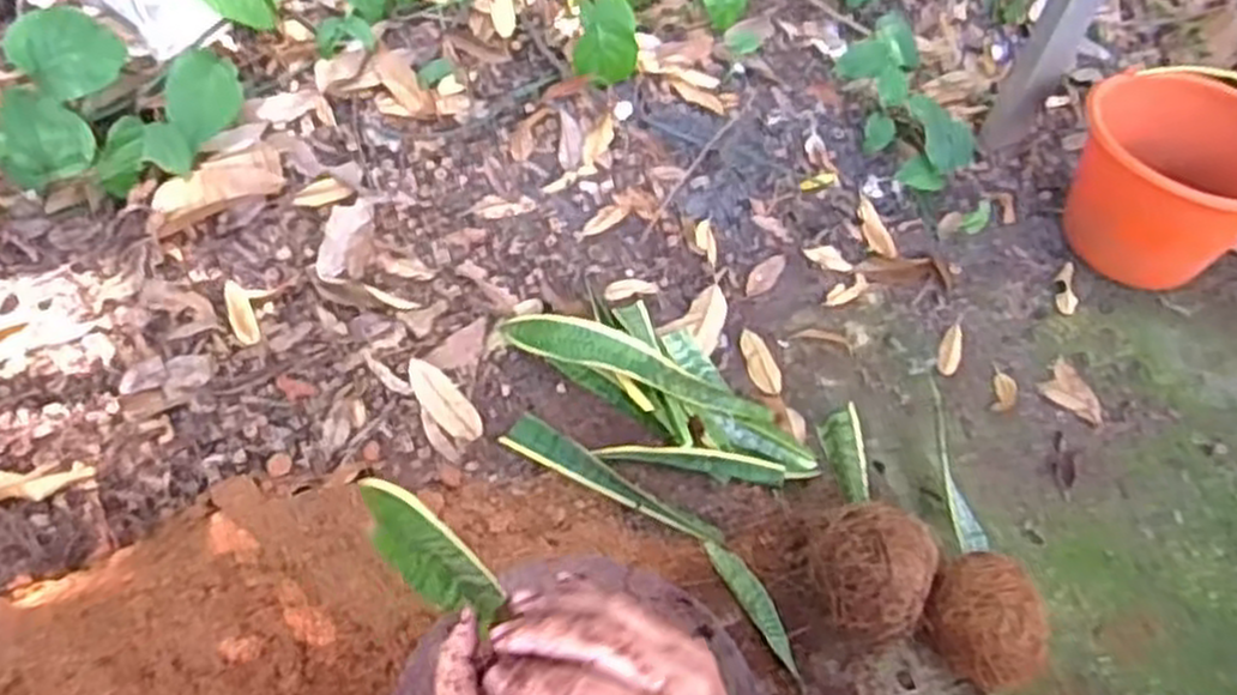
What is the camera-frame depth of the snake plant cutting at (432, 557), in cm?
57.6
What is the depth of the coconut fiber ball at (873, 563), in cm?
93.0
